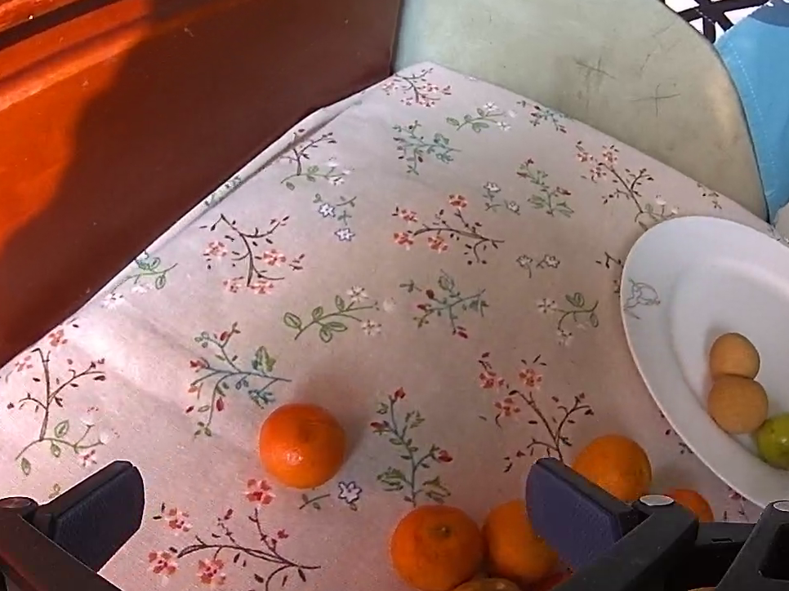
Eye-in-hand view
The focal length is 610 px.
Is the lone orange at (301, 446) less broad than 60 millimetres? Yes or no?
=> Yes
If someone slid the lone orange at (301, 446) over to the wooden cabinet at (10, 123), would it travel up or down in the frame?
=> Up
The lone orange at (301, 446): which way does the wooden cabinet at (10, 123) have to move to get there, right or left?
=> Right
